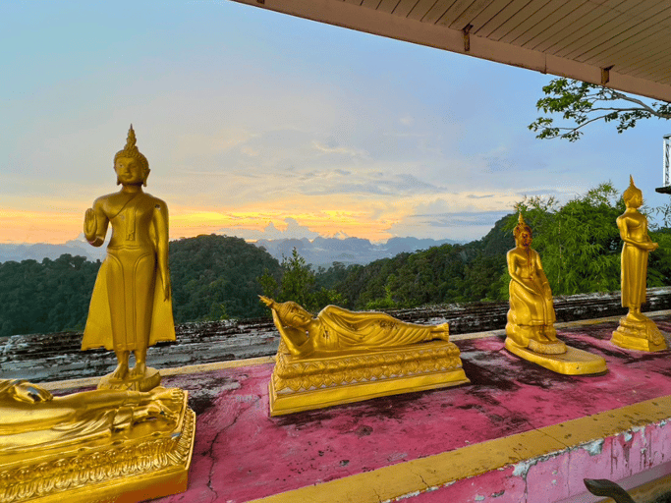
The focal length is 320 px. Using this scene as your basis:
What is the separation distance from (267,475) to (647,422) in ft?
6.04

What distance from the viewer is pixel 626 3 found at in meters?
2.71

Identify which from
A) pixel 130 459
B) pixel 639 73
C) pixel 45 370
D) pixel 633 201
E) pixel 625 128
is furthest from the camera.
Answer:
pixel 625 128

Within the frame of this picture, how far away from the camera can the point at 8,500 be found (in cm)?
100

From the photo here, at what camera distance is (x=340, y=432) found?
1539 mm

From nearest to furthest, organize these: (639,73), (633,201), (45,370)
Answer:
(45,370) < (633,201) < (639,73)

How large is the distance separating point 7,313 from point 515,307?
5.80m

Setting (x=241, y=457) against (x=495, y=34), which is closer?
(x=241, y=457)

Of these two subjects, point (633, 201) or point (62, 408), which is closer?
point (62, 408)

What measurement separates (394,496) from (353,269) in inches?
399

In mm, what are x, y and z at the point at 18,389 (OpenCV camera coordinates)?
(-1186, 516, 1125)

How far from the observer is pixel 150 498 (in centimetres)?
112

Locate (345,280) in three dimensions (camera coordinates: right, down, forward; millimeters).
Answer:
(293, 1002, 10888)

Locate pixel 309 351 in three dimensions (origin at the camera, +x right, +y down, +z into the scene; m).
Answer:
(-0.16, 0.60, 1.89)

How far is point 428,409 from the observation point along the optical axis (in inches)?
69.7

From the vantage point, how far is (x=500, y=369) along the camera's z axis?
233cm

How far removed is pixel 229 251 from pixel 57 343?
16.8 feet

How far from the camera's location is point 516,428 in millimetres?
1581

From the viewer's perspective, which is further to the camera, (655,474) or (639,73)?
(639,73)

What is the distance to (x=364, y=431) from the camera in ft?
5.08

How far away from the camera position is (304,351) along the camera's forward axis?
187cm

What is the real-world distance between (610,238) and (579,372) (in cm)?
784

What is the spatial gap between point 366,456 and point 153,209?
162 centimetres
